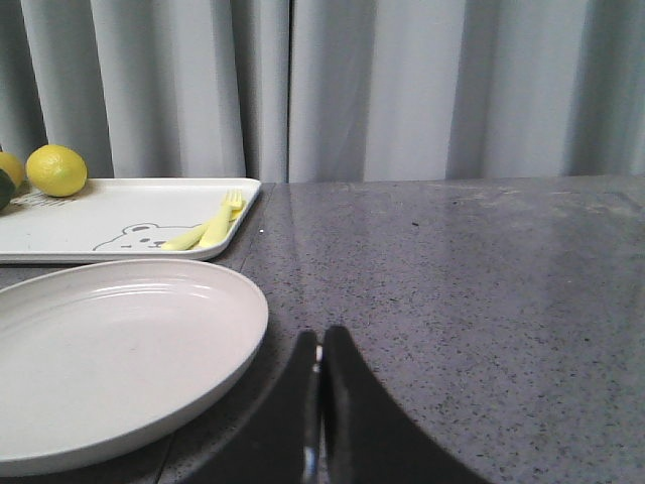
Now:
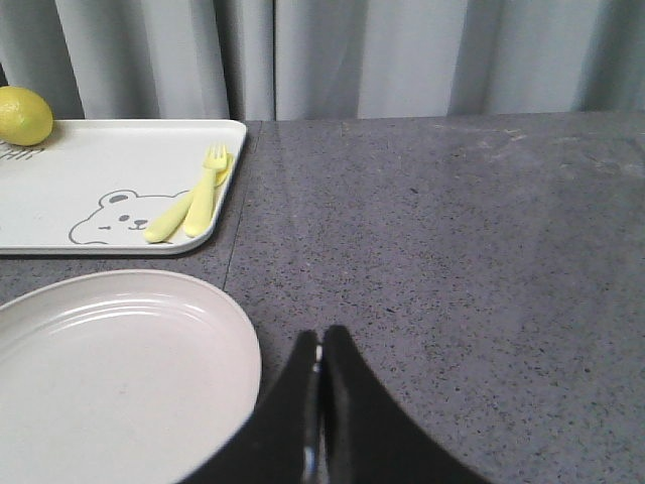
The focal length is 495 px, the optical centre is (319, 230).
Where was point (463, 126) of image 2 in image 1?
[460, 185]
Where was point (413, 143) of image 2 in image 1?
[414, 196]
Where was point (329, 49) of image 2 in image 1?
[336, 120]
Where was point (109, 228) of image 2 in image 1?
[130, 246]
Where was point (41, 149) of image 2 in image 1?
[72, 199]
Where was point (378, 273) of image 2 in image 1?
[381, 276]
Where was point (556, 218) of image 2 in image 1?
[551, 241]
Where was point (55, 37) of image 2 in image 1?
[97, 113]
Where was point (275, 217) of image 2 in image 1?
[285, 240]
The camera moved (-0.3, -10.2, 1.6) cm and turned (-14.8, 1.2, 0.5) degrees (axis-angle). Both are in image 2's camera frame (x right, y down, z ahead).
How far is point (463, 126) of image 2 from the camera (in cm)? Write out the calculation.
Same point in image 1: (460, 185)
Lens distortion: small
With the camera's turn undone = (460, 185) rotated by (14.8, -1.2, -0.5) degrees = (456, 49)
Disparity in y = 49 − 126 = -77 px
Pixels from centre = 49 − 230 = -181 px
Depth = (focal length × move down − pixels from centre × move ahead) ÷ disparity = (495 × (-10.2) − (-181) × 1.6) ÷ (-77) = (-5049 − (-289.6)) ÷ (-77) = -4759.4 ÷ (-77) = 61.8 cm
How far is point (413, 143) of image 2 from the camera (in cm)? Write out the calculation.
Same point in image 1: (414, 196)
Lens distortion: small
With the camera's turn undone = (414, 196) rotated by (14.8, -1.2, -0.5) degrees = (407, 62)
Disparity in y = 62 − 143 = -81 px
Pixels from centre = 62 − 230 = -168 px
Depth = (focal length × move down − pixels from centre × move ahead) ÷ disparity = (495 × (-10.2) − (-168) × 1.6) ÷ (-81) = (-5049 − (-268.8)) ÷ (-81) = -4780.2 ÷ (-81) = 59.0 cm
